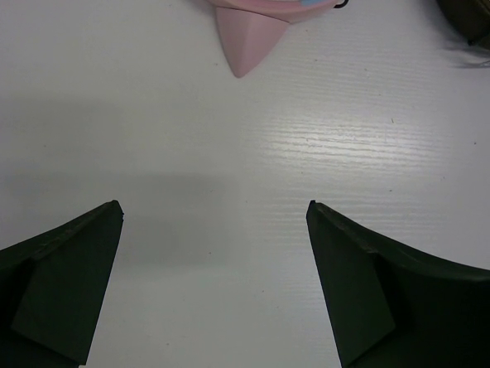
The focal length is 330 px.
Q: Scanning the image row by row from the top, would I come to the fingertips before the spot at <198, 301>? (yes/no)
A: yes
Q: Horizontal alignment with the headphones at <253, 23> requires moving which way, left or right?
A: right
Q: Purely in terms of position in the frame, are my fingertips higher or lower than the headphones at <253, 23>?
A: lower
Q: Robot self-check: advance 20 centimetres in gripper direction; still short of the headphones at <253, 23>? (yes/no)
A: no
